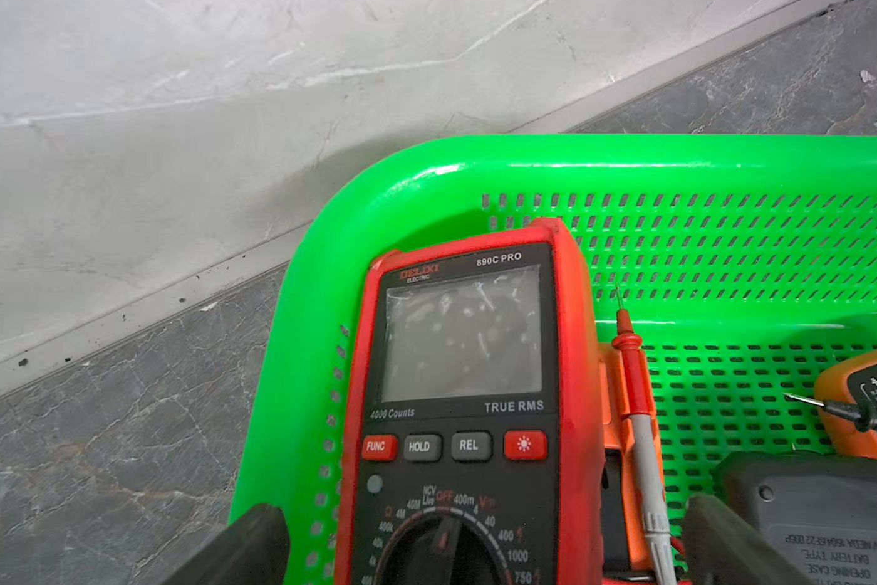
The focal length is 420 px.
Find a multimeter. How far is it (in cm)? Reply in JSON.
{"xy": [470, 533], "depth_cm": 10.6}
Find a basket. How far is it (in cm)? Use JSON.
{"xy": [783, 253], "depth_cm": 19.7}
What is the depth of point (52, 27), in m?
0.149
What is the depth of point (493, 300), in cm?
12.9
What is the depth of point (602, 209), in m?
0.180
